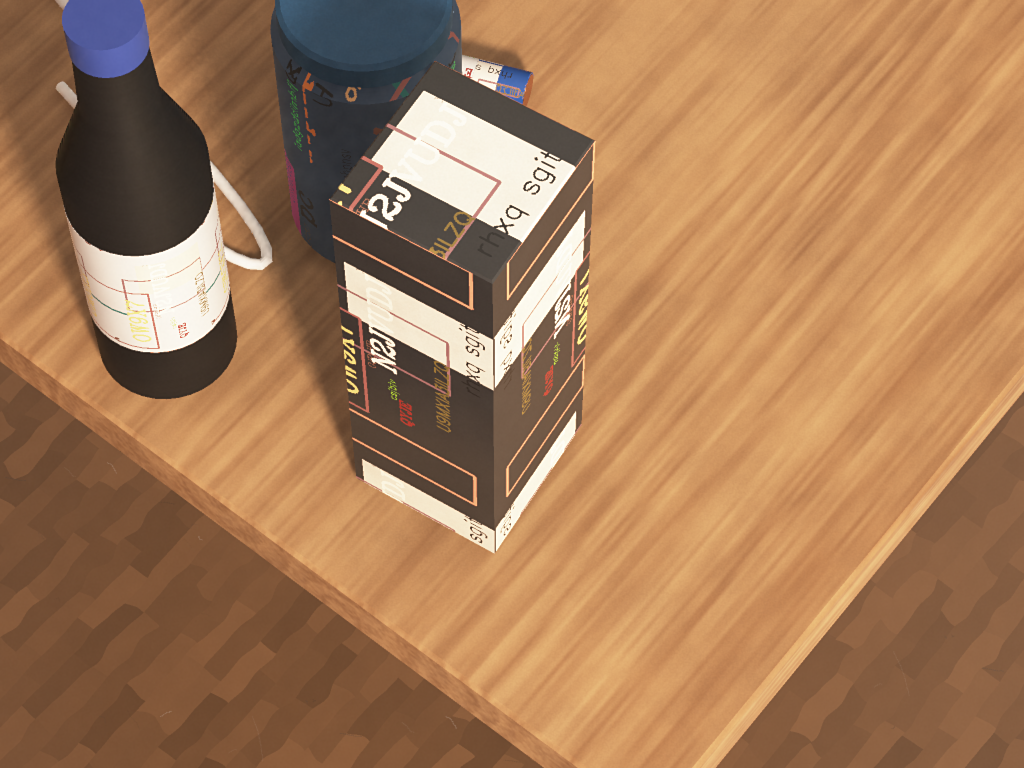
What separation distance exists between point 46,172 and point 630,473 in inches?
11.83

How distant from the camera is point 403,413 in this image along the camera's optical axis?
113.0 centimetres

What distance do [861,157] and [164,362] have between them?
0.33m

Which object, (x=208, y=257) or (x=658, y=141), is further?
(x=658, y=141)

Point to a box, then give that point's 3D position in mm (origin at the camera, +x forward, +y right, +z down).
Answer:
(464,301), at (1026, -17, -30)

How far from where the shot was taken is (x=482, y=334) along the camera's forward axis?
3.407ft

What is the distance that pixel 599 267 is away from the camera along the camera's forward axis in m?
1.26

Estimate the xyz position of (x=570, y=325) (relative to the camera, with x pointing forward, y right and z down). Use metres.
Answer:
(1.125, 0.023, -0.023)

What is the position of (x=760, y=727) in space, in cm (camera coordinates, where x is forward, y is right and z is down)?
(205.8, 17.9, 24.7)

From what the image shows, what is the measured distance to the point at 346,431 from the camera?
4.000ft

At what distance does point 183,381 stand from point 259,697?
2.897ft

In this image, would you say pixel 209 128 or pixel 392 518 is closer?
pixel 392 518

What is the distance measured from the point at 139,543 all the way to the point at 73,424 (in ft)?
0.38

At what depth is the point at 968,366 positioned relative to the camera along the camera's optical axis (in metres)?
1.24

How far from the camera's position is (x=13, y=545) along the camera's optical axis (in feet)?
6.98

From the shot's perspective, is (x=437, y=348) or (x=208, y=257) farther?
(x=208, y=257)

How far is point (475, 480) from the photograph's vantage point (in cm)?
114.3

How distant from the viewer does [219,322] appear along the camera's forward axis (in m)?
1.20
